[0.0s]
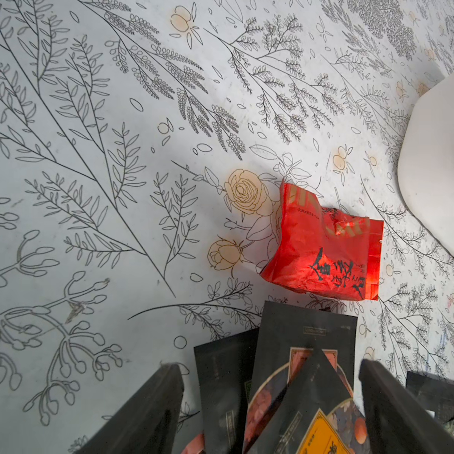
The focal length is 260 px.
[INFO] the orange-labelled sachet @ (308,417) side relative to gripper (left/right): right
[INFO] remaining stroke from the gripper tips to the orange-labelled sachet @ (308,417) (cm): 1.5
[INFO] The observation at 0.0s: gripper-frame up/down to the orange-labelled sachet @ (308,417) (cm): down 5.4
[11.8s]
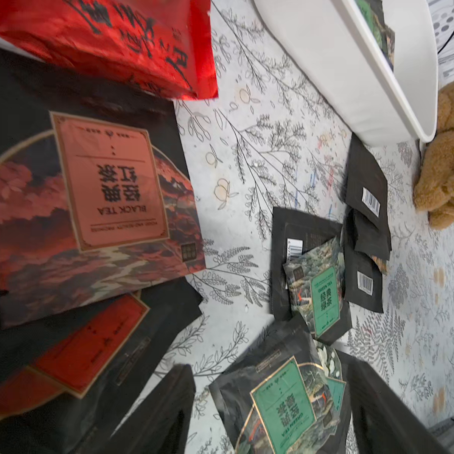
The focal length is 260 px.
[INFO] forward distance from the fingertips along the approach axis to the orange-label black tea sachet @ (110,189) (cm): 4.2
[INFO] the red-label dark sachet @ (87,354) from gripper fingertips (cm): 6.8
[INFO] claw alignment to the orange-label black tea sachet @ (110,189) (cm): left 6.6 / up 5.3
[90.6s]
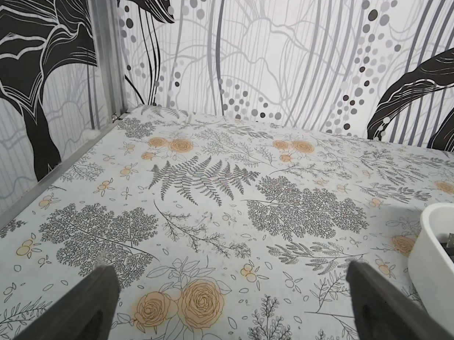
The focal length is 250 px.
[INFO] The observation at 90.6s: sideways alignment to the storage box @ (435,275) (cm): right 17.7
